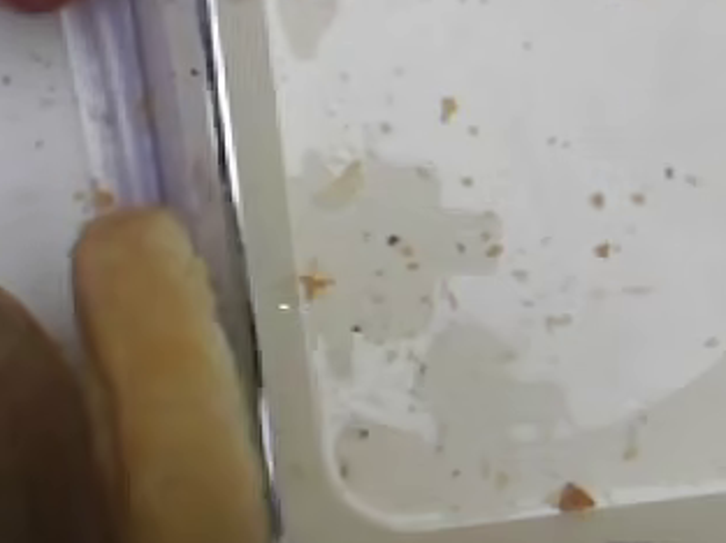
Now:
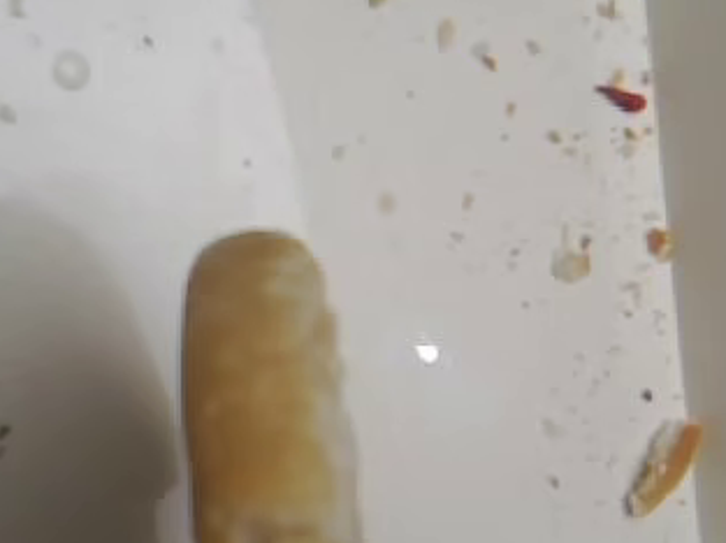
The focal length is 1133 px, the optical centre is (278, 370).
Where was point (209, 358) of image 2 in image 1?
moved
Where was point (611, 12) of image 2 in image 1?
out of view
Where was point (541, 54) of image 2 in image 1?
out of view
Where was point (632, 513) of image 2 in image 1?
out of view
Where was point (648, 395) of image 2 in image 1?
out of view
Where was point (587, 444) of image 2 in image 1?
out of view
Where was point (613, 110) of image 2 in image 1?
out of view
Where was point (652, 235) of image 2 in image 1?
out of view
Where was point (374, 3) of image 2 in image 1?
out of view
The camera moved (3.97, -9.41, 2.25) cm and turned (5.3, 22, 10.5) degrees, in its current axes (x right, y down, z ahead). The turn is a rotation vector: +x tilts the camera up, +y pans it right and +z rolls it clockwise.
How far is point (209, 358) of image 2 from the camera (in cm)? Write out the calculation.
Match in image 1: it moved, so can't triangulate
Depth by eye ≈ 9.8 cm
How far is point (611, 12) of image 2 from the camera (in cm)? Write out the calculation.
Match in image 1: out of view, so can't triangulate
Depth by eye ≈ 21.8 cm
